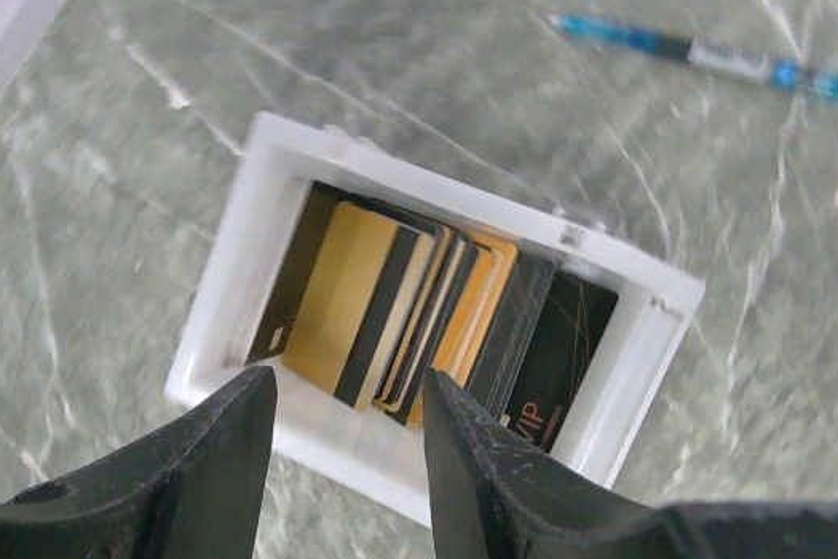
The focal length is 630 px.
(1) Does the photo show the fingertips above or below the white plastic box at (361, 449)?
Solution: Above
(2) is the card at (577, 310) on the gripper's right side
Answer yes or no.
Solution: Yes
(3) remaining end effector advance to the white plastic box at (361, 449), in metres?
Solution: 0.035 metres
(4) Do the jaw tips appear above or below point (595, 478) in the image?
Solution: Above
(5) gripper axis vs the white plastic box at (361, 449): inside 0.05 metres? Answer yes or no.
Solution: No
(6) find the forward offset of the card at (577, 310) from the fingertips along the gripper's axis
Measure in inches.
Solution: 3.7 inches
